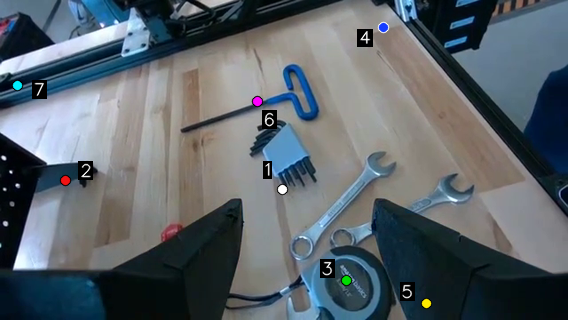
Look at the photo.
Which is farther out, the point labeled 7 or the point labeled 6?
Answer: point labeled 7
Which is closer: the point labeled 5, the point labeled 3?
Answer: point labeled 5
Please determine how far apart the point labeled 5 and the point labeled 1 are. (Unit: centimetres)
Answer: 23.7
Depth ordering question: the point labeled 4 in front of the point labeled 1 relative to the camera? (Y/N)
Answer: N.
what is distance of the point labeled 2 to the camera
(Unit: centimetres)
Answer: 37.6
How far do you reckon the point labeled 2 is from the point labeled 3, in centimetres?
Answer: 37.9
